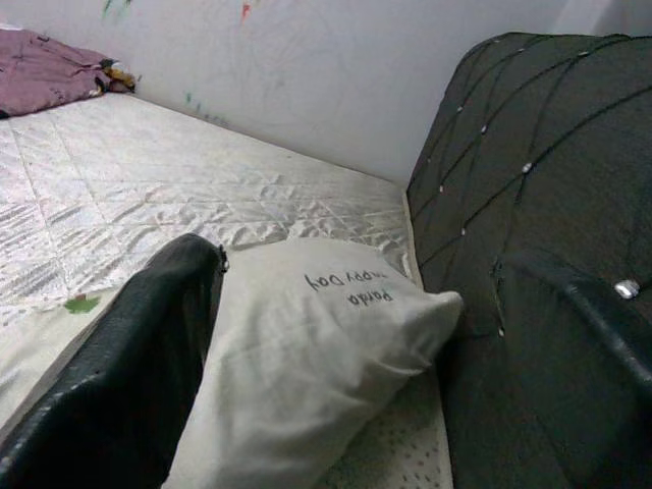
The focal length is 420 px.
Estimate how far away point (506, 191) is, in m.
0.651
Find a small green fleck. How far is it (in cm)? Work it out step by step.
Position in the image: (77, 306)
Edge pixels: (65, 307), (96, 304)
Size in pixels = √((96 - 65)² + (307 - 304)²) = 31 px
Real size ≈ 3.1 cm
Distance from the camera = focal length × real size / size in pixels = 420 × 3.1 / 31 = 42.0 cm
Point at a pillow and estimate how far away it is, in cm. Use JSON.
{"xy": [322, 331], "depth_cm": 46.5}
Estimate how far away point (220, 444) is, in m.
0.331
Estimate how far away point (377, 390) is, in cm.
47.8
